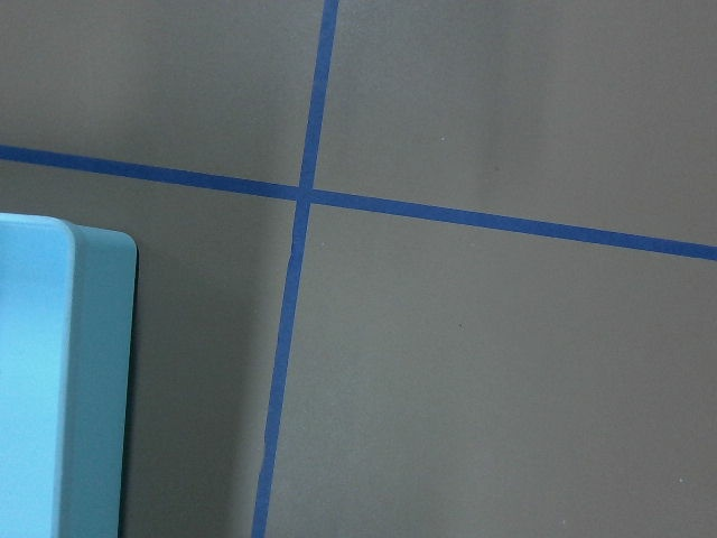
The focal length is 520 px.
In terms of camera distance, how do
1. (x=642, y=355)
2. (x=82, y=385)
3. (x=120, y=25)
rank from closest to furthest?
(x=82, y=385) < (x=120, y=25) < (x=642, y=355)

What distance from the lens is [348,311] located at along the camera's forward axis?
1.259 feet

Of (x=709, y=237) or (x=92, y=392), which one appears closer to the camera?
(x=92, y=392)

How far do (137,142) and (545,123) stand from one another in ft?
0.971

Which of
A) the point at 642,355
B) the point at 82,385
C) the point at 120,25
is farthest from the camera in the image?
the point at 642,355

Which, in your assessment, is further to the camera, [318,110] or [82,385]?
[318,110]

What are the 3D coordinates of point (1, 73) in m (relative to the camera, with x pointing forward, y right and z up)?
(0.367, -0.255, 0.138)

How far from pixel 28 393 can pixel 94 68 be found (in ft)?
0.788

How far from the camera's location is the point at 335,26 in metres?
0.370

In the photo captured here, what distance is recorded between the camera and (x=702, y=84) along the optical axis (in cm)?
37.8

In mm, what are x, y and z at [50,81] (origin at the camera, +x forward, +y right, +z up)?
(368, -220, 133)

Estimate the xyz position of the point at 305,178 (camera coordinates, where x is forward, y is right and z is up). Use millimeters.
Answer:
(376, -39, 64)

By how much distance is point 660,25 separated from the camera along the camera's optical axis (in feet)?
1.230

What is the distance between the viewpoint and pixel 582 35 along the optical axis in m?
0.374

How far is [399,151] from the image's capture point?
37.7 centimetres

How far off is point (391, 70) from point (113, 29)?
0.200m

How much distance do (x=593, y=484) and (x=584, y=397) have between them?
0.069m

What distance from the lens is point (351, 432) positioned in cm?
39.0

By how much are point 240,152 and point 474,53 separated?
184 mm

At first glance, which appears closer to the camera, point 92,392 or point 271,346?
point 92,392

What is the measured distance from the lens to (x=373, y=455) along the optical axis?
39.1 centimetres

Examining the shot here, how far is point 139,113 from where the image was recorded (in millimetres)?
371

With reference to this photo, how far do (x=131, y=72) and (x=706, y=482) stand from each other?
0.531 meters
